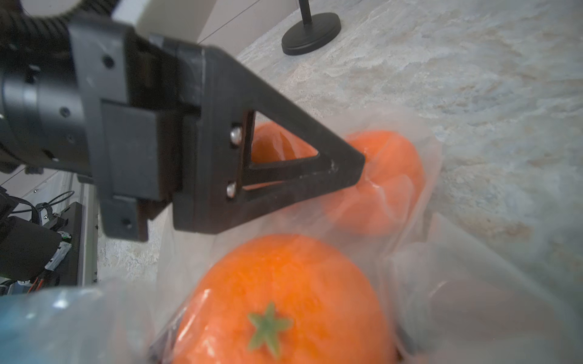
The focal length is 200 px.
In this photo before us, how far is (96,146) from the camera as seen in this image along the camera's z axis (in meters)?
0.067

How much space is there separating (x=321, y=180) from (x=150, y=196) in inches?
3.02

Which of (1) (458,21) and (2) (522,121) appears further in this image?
(1) (458,21)

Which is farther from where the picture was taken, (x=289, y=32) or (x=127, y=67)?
(x=289, y=32)

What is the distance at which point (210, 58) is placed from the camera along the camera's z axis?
7.1 cm

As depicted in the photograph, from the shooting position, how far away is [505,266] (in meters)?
0.128

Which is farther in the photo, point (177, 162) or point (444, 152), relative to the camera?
point (444, 152)

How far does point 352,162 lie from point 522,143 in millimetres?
169

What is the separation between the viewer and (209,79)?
73mm

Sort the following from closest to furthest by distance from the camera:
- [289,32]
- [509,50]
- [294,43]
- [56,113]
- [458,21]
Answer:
[56,113] → [509,50] → [458,21] → [294,43] → [289,32]

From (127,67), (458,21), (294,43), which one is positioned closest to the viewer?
(127,67)

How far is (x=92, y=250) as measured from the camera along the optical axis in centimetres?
29.2

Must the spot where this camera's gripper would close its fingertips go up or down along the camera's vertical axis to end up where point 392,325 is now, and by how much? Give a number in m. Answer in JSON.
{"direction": "down", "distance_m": 0.027}

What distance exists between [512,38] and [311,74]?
238 mm

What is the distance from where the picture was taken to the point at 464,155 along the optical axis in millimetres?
178

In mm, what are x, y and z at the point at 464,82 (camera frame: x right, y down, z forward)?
(196, -110, 221)

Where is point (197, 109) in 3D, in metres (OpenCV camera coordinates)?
(-0.032, -0.029, 0.078)

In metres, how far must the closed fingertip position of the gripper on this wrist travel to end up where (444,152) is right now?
0.192

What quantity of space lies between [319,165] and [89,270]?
33.5cm

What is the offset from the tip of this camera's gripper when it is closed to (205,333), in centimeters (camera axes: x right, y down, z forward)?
(-2.8, -0.5, -2.4)

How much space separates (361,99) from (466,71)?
0.112 meters

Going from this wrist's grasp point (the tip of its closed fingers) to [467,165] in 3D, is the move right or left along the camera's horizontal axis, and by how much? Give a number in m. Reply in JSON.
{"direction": "right", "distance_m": 0.156}

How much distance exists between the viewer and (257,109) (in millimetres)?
85

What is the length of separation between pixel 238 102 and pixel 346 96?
9.52 inches

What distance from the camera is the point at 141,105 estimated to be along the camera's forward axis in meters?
0.068

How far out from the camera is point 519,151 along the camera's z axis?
165 millimetres

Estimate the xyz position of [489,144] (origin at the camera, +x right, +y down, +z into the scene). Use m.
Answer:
(0.178, -0.038, 0.176)
